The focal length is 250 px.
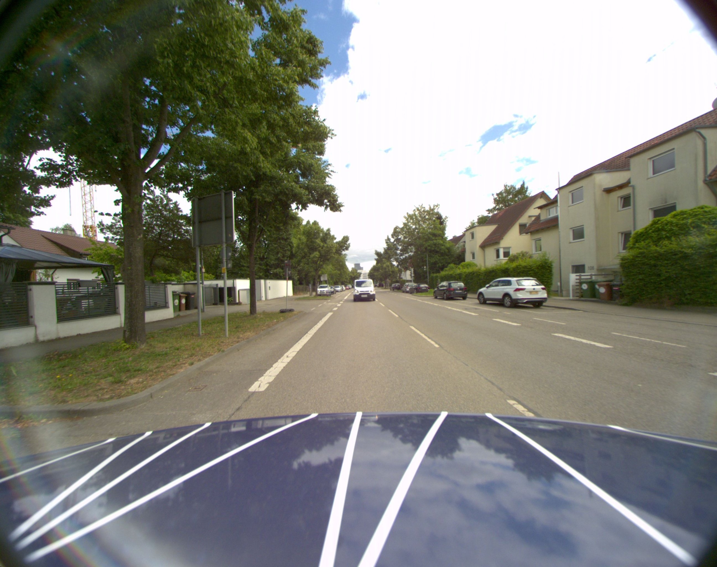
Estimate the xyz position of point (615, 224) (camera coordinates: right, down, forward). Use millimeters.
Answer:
(17148, -4162, 16885)

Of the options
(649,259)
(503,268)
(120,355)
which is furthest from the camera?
(503,268)

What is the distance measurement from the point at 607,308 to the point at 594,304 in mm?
1242

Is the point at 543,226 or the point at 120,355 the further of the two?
the point at 543,226

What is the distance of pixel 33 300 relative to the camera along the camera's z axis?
23.6 ft

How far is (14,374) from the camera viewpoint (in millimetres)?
4913

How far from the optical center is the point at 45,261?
8.44 m

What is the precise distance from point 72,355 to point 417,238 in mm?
42850

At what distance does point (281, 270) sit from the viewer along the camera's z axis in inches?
1369

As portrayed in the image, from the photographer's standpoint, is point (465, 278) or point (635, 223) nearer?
point (635, 223)

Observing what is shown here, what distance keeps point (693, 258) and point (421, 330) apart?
10.7 meters

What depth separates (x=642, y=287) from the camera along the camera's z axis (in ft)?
36.4

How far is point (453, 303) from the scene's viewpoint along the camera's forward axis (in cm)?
1816

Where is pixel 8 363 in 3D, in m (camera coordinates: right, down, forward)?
(-8.09, 1.77, 5.80)

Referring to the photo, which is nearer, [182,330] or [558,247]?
[182,330]

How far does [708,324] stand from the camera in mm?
7864

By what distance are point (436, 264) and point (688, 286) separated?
3269cm

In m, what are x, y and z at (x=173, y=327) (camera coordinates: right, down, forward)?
(-7.64, 1.70, 10.33)

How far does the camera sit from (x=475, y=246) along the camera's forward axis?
111 feet

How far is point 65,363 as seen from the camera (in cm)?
520

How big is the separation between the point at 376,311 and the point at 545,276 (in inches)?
462

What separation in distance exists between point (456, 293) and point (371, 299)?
813 centimetres

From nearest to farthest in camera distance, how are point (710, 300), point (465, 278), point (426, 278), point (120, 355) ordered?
point (120, 355) < point (710, 300) < point (465, 278) < point (426, 278)
